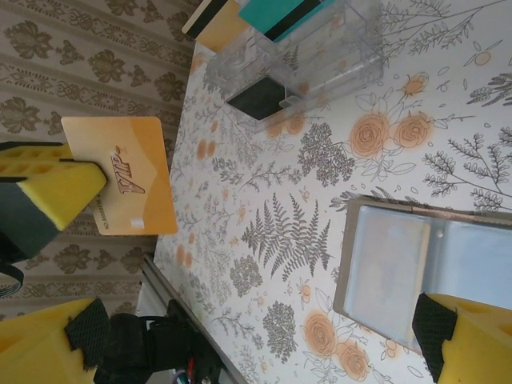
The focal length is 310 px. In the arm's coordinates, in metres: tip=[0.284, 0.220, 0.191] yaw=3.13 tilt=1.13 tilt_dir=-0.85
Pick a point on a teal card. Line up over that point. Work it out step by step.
Teal card: at (280, 12)
Going straight down, the gripper lands at: (486, 295)
Offset right in the image ~ -0.098 m
Offset up in the image ~ 0.263 m
Image right, in the arm's axes = (cos(yaw), sin(yaw)) = (cos(3.13), sin(3.13)) = (-1.000, 0.012)
Image up, in the arm's axes = (-sin(yaw), cos(yaw)) = (-0.012, -1.000)
Move = offset right * image right + offset up * image up = -0.098 * (-1.000, 0.012) + 0.263 * (-0.012, -1.000) = (0.095, -0.264) m
Target = tip + move = (0.284, 0.220) + (0.095, -0.264) = (0.379, -0.044) m
Distance to move = sqrt(0.095**2 + (-0.264)**2) = 0.281 m
Already lined up (within 0.02 m)? 0.281 >= 0.02, so no
